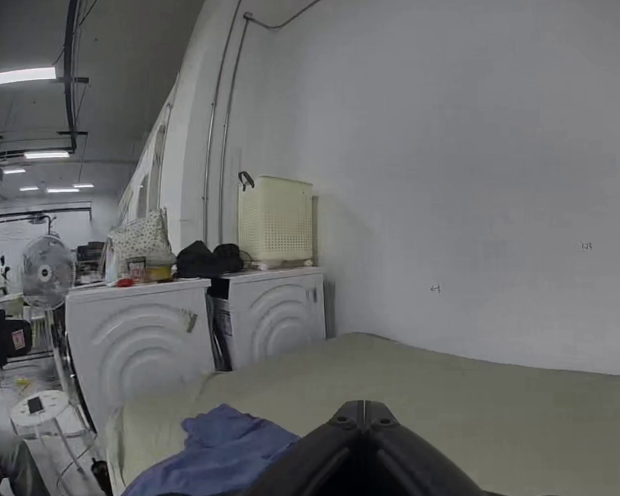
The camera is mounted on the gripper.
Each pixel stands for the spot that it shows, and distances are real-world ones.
Pixel (444, 443) lies at a distance from pixel (337, 167) of about 146.9 cm.
As far as I can tell, pixel (550, 240) is 75.5 cm from the camera.
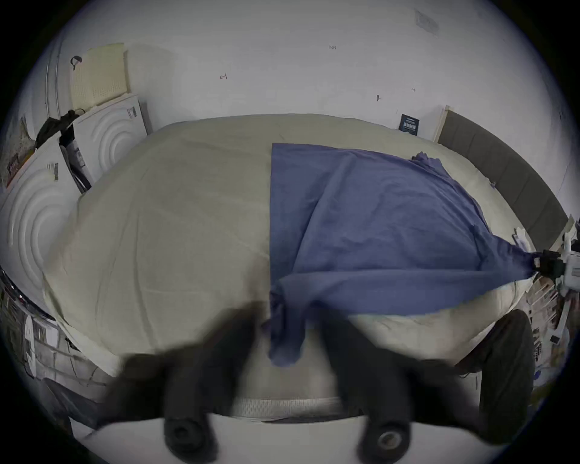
Pixel (249, 297) lies at a distance from pixel (217, 125) of about 79.9 cm.
As far as I can tell, pixel (217, 125) is 65.3 cm from the camera.
